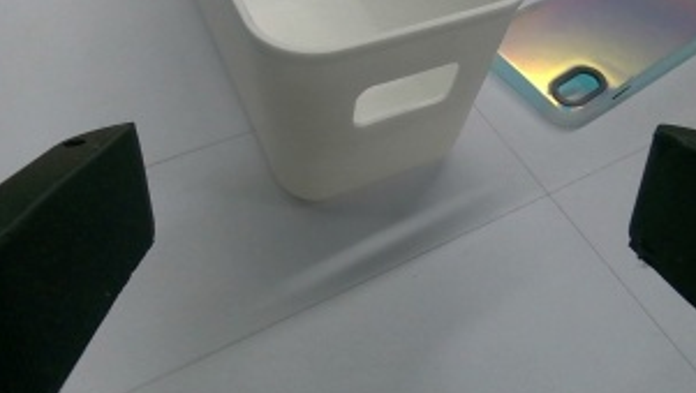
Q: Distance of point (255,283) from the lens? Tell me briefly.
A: About 203 mm.
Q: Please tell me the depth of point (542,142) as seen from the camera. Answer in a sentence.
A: I'd say 248 mm.
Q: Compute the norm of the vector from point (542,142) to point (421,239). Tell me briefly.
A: Looks like 86 mm.
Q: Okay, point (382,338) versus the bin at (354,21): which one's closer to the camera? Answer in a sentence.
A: Point (382,338) is nearer the lens.
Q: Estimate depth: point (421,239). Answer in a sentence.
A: I'd estimate 216 mm.
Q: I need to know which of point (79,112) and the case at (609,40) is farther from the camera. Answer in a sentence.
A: The case at (609,40) is farther.
